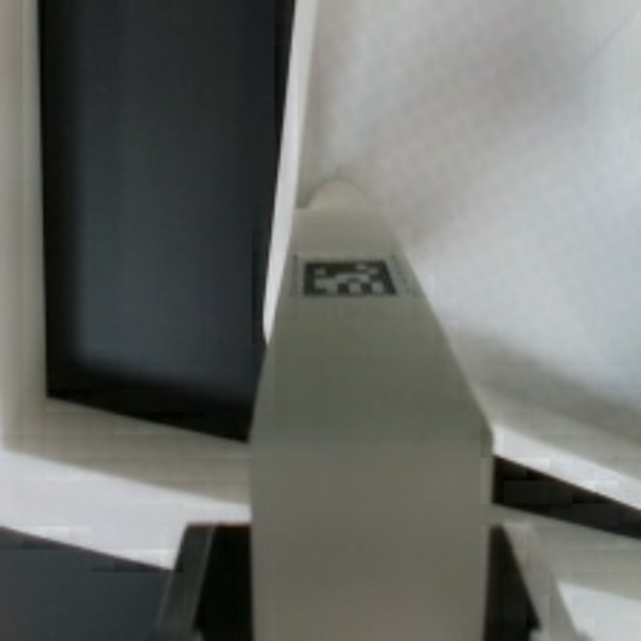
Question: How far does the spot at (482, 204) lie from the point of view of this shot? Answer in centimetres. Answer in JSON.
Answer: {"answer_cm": 18.8}

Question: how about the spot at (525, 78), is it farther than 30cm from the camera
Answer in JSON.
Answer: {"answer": false}

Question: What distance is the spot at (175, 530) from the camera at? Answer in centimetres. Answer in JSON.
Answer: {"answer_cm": 18.5}

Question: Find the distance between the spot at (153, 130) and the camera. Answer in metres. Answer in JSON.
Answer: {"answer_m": 0.188}

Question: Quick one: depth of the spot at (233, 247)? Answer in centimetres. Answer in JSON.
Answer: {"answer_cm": 19.6}

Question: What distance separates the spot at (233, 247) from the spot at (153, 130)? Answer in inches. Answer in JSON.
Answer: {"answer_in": 1.7}

